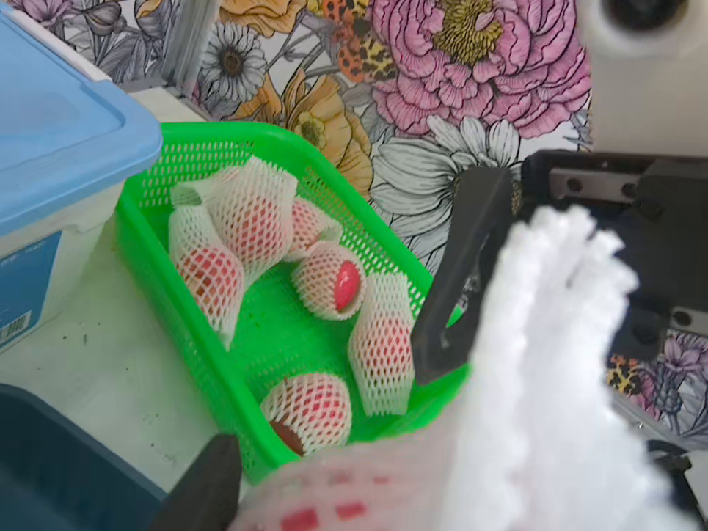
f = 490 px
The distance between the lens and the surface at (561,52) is 0.58 meters.
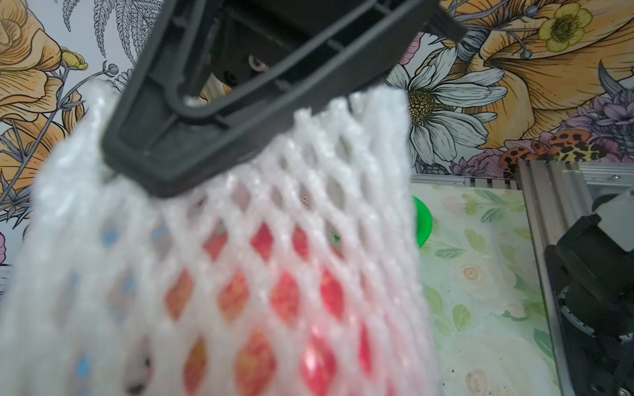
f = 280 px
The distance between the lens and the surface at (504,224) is 0.54 meters.
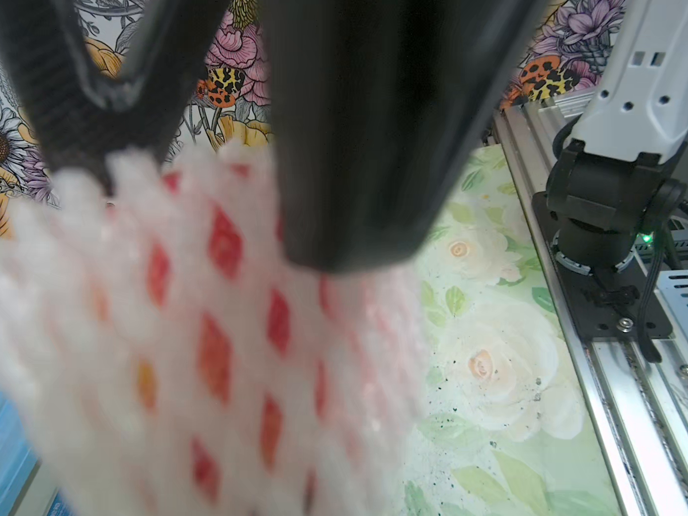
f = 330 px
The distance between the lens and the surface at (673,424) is 0.31 meters.
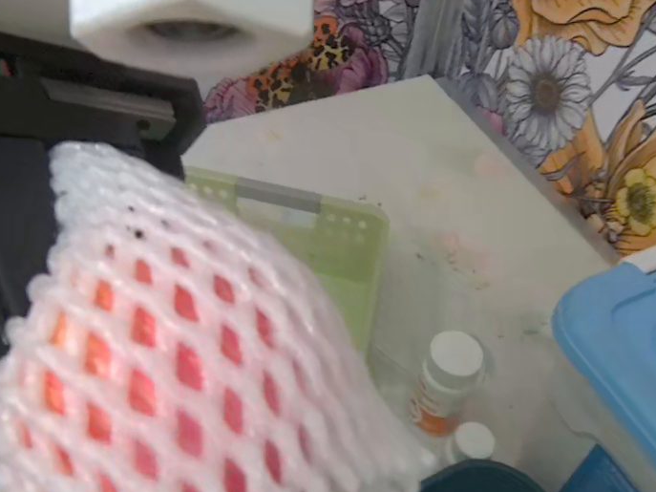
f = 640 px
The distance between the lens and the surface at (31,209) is 0.14 meters.
